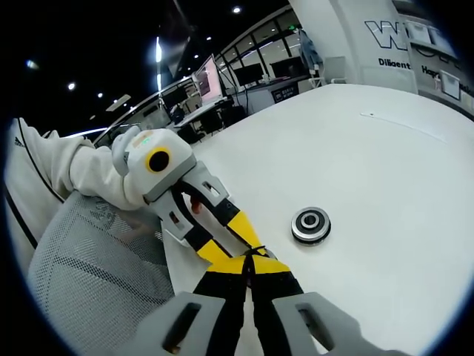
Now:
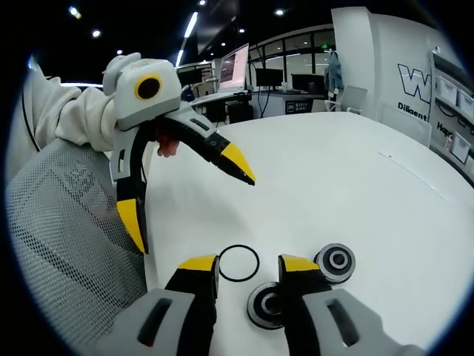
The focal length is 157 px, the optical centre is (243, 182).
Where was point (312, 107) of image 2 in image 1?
[298, 89]
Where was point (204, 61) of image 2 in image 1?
[184, 77]
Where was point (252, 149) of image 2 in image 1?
[239, 149]
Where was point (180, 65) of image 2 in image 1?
[163, 88]
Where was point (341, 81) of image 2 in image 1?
[317, 56]
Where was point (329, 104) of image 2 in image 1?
[313, 81]
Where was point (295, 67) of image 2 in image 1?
[271, 56]
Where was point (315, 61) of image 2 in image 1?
[287, 44]
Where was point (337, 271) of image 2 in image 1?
[310, 230]
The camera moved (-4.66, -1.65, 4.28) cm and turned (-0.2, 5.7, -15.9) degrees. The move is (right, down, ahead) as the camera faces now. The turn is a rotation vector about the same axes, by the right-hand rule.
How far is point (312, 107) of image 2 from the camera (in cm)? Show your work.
Match in image 1: (298, 89)
Lens distortion: too large to triangulate
Depth ≈ 198.7 cm
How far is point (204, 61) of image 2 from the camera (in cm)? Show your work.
Match in image 1: (184, 77)
Lens distortion: too large to triangulate
Depth ≈ 370.1 cm
